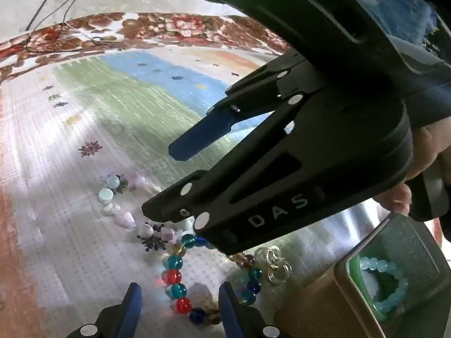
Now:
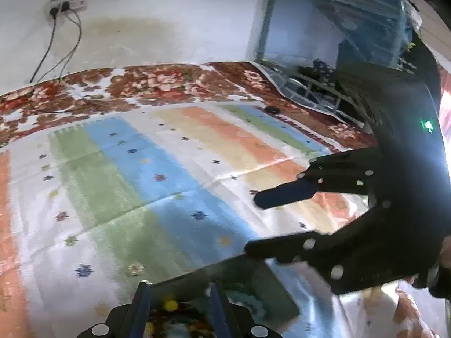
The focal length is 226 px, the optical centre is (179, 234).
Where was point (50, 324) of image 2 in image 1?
out of view
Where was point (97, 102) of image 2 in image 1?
[109, 42]
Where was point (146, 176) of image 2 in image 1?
[209, 101]
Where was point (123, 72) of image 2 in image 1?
[136, 16]
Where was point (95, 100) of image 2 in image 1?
[107, 41]
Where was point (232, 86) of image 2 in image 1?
[254, 39]
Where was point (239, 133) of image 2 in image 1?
hidden
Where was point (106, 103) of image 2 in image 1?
[121, 42]
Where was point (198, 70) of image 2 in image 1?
[218, 20]
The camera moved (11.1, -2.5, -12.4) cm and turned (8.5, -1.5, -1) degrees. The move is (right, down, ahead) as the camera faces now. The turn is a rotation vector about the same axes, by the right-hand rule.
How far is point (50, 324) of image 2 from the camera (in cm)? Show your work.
In image 1: out of view, so can't triangulate
Depth ~ 21.3 cm
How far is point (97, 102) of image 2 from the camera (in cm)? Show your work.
In image 1: (109, 42)
Lens distortion: too large to triangulate
Depth ~ 68.9 cm
